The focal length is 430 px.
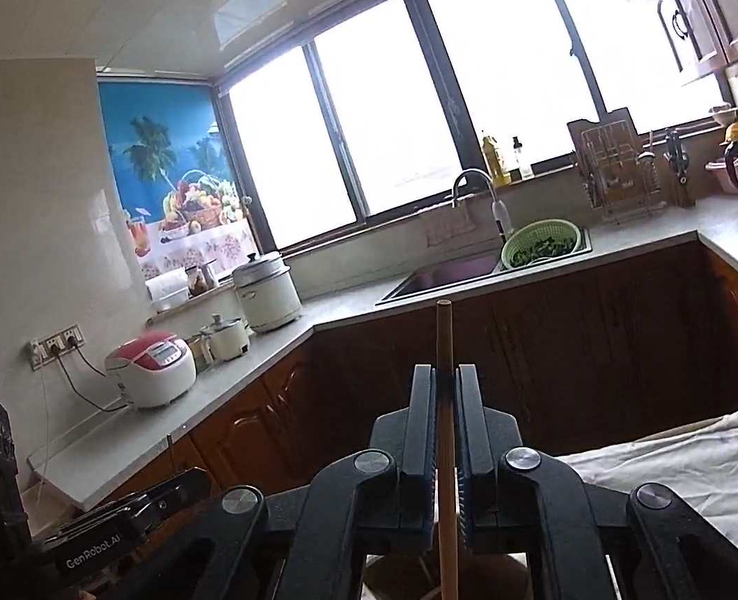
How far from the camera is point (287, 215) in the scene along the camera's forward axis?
2.509 metres

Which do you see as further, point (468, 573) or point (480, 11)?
point (480, 11)

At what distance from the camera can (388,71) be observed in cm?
197.7

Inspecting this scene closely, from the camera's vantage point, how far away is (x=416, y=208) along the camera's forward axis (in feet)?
6.864

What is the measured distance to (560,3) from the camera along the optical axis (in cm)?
148.4

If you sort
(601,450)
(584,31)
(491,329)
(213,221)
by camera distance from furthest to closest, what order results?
(213,221)
(584,31)
(491,329)
(601,450)

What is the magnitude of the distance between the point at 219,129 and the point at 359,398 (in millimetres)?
1800

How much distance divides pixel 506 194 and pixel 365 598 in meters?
1.630

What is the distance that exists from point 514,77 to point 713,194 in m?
1.048

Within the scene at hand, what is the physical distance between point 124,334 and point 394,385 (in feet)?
3.631

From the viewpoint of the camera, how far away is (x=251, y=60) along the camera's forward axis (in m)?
2.230

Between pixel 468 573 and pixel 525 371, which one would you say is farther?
pixel 525 371

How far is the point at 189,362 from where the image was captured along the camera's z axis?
1350 millimetres

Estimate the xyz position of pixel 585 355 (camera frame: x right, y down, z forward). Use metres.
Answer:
(0.699, 0.192, 1.273)

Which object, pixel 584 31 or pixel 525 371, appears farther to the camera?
pixel 584 31

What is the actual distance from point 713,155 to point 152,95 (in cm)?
271.4

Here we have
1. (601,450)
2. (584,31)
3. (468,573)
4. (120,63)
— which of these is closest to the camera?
(468,573)

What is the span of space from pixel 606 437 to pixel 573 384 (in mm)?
271

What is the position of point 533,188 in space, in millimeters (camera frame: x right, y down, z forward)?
(680, -463, 1651)

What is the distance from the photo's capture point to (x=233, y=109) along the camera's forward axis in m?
2.429

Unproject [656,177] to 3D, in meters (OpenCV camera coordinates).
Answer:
(1.053, -0.446, 1.278)

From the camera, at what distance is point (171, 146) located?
6.682 feet

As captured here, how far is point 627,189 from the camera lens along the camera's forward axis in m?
1.346
